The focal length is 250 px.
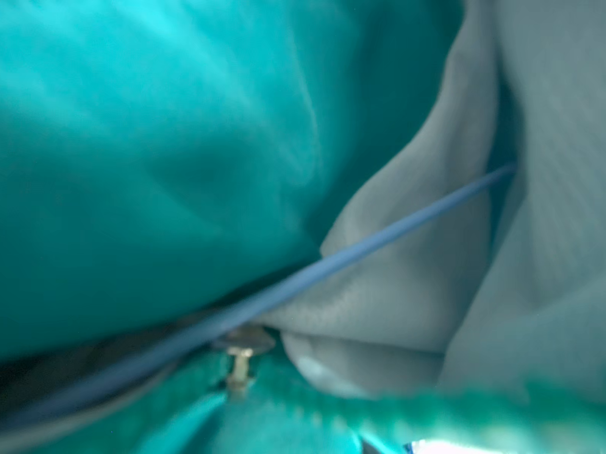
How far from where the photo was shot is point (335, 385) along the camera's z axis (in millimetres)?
94

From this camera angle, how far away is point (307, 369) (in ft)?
0.33

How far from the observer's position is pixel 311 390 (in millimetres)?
92

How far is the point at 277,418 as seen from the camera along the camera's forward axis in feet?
0.28
